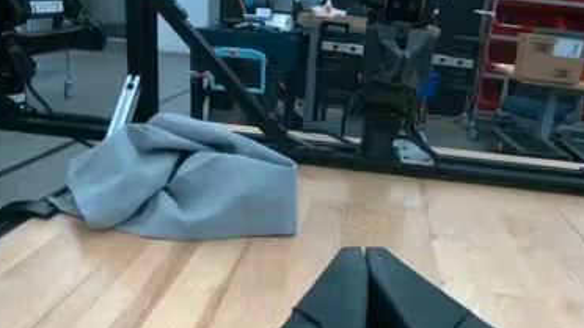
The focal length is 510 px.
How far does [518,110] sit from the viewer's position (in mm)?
3293

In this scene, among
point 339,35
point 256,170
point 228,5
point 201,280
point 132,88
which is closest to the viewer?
point 201,280

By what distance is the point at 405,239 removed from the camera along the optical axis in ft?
1.783

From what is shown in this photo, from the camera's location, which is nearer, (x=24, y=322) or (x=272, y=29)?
(x=24, y=322)

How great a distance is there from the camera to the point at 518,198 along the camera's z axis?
2.236ft

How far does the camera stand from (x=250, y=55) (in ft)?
8.939

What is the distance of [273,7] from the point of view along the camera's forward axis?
2.818 m

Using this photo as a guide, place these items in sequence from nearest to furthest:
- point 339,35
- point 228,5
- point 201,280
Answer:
1. point 201,280
2. point 339,35
3. point 228,5

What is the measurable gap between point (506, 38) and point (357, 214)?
3.507 metres

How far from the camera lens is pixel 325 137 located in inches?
34.58

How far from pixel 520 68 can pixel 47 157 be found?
2.688 m

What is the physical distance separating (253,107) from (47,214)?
33.5 cm

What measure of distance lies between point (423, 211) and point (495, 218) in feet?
0.290

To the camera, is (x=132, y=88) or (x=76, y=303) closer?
(x=76, y=303)

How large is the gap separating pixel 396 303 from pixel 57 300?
0.391m

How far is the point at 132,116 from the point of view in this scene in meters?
0.757

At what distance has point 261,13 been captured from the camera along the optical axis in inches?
111.59

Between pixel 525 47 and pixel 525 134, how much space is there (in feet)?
1.871

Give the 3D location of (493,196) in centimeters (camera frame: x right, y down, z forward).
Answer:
(27.6, 4.5, 68.2)

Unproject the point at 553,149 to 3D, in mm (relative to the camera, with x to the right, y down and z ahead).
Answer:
(1270, -69, 2413)

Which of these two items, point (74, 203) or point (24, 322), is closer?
point (24, 322)

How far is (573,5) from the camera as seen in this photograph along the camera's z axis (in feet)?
11.940

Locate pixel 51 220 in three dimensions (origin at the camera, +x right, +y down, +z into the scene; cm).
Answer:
(-24.7, 5.8, 53.5)
